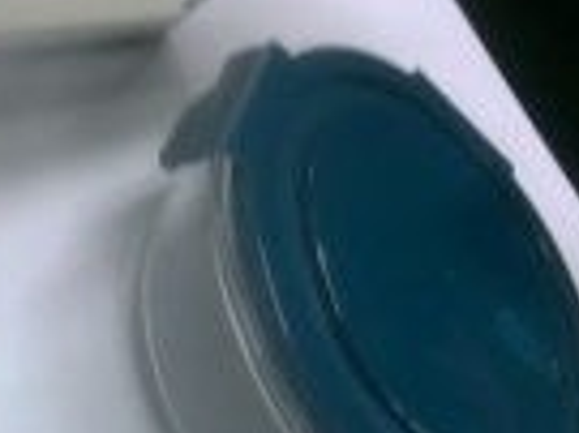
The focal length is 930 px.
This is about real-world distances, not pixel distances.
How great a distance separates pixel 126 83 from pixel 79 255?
7.0 centimetres

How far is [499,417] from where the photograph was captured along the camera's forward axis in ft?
0.818

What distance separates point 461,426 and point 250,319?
0.063 meters

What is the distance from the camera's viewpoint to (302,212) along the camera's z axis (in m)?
0.228

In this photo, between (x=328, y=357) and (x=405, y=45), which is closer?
(x=328, y=357)

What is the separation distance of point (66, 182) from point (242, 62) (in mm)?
63

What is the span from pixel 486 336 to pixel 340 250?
0.055 metres

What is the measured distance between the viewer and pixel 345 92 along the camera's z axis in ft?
0.874

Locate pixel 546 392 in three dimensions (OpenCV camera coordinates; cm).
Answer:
(7.1, 4.8, 27.0)

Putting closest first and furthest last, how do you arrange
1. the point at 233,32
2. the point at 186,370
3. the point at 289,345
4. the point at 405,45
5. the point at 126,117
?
the point at 289,345, the point at 186,370, the point at 126,117, the point at 233,32, the point at 405,45

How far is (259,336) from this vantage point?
0.683 feet

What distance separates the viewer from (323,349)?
0.211 m

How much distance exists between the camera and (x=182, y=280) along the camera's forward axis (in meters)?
0.238

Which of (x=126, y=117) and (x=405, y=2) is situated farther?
(x=405, y=2)

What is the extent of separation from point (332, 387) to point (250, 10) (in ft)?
0.688

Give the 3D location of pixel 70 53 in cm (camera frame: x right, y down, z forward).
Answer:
(-7.0, -5.2, 29.1)

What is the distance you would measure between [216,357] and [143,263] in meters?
0.046

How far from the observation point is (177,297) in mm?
239

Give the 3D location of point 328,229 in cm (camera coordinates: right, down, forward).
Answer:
(0.9, 0.3, 23.1)

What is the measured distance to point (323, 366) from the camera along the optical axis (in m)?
0.209

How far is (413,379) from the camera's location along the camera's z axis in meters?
0.229

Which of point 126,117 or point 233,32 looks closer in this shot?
point 126,117

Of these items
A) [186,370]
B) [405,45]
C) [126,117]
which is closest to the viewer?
[186,370]
